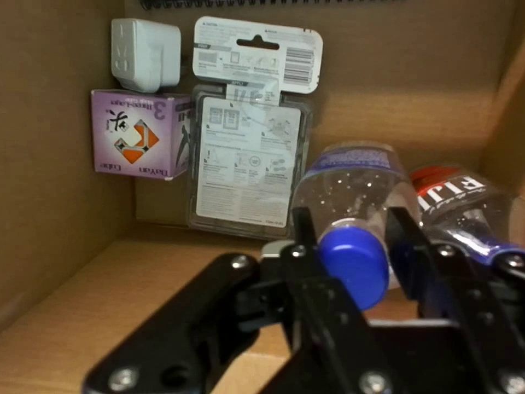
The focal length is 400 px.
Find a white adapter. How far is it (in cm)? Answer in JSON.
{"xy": [145, 54], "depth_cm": 28.5}
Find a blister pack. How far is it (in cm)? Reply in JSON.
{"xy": [249, 158], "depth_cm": 33.4}
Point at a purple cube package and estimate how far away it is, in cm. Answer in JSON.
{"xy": [132, 133], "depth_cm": 29.5}
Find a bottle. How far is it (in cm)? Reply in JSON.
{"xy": [359, 189], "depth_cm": 19.0}
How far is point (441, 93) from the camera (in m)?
0.326
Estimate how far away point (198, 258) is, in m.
0.328
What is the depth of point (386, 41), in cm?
31.6
